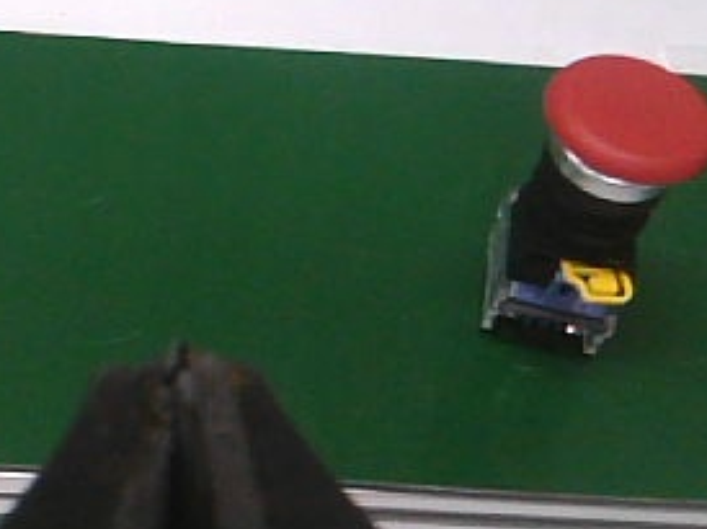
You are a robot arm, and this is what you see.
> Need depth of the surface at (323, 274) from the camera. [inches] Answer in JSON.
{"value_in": 13.5}
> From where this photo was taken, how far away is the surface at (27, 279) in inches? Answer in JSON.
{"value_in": 12.7}
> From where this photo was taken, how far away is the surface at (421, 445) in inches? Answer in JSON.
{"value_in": 12.5}
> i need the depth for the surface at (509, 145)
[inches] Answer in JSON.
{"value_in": 15.1}
